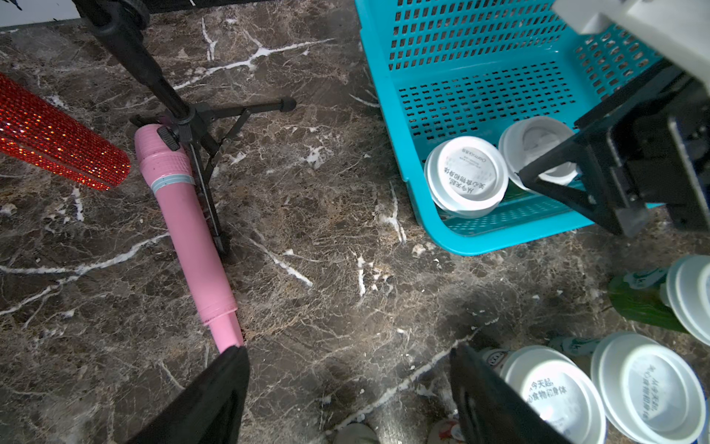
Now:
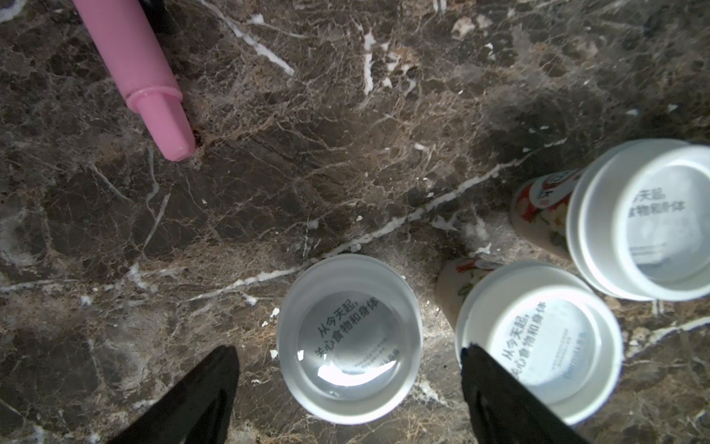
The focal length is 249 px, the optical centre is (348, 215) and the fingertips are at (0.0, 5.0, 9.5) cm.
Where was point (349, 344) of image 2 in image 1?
out of view
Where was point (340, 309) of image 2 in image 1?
out of view
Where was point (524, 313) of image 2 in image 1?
out of view
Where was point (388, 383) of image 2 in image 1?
out of view
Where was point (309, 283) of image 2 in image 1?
out of view
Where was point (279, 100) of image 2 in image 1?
[302, 304]
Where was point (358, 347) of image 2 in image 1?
out of view
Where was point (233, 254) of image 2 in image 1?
[263, 432]
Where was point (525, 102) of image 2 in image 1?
[466, 294]
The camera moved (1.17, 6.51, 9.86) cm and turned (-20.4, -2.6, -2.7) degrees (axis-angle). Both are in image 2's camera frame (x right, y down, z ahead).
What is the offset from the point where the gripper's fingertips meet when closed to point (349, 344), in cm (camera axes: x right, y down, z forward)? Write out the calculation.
Same point in image 1: out of view, so can't triangulate
Depth by eye ~ 11.7 cm
Right of the camera ~ 0.0 cm
Down from the camera ~ 5.7 cm
From the fingertips = (right, down, depth) - fingertips = (0.0, 5.7, 11.7) - (0.0, 5.0, 9.5) = (0.0, 0.7, 2.2) cm
Would the fingertips close on that exact spot? no
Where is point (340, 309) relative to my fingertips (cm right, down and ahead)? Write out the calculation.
Same point in image 1: out of view, so can't triangulate
Depth by eye ~ 11.3 cm
Right of the camera ~ -0.4 cm
Down from the camera ~ 4.0 cm
From the fingertips = (right, down, depth) - fingertips = (-0.4, 4.0, 11.3) - (0.0, 5.0, 9.5) = (-0.4, -1.0, 1.8) cm
Would the fingertips close on that exact spot? no
